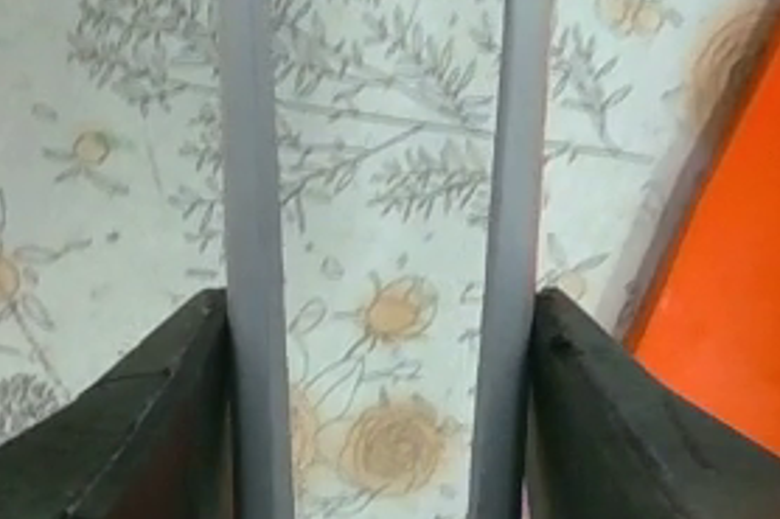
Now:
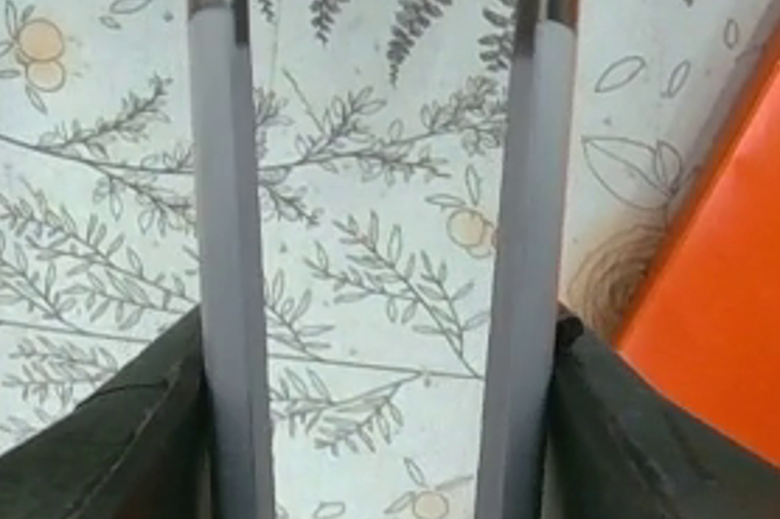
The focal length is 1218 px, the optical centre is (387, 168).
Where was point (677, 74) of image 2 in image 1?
out of view
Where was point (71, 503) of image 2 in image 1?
on the gripper
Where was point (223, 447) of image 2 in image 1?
on the gripper
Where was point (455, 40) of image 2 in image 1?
out of view
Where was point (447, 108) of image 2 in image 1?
out of view
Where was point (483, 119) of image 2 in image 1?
out of view
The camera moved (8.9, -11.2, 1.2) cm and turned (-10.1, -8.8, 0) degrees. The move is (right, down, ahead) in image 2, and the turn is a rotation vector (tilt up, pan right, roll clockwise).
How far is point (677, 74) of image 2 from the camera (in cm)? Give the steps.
Same point in image 1: out of view, so can't triangulate
Depth ≈ 27.3 cm
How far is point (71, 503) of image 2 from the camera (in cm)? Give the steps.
Same point in image 1: it moves with the camera, so can't triangulate
Depth ≈ 8.3 cm
